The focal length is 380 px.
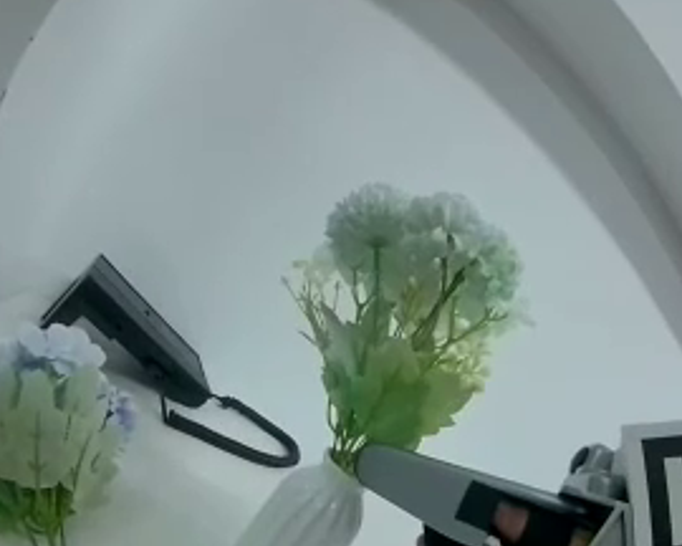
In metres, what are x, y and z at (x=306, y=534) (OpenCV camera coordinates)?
(-0.018, 0.142, 0.174)

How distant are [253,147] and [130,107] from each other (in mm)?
167

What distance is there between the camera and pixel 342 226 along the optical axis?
0.209m

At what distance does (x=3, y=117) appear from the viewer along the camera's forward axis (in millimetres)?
272

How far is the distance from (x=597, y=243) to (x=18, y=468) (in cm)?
81.8

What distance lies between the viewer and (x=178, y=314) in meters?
0.495

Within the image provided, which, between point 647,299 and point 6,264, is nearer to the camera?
point 6,264

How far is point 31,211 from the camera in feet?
1.258

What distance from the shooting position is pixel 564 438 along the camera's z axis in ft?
2.243

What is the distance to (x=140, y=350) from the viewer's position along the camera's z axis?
36.5 centimetres

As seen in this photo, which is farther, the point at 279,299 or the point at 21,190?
the point at 279,299

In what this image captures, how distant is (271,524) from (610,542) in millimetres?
173

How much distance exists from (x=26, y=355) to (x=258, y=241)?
13.55 inches

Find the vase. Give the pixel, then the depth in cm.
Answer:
(301, 527), 17.6 cm

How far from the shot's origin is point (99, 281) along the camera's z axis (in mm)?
344

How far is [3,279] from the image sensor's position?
0.368m

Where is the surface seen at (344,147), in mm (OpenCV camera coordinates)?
(6, -168, 526)
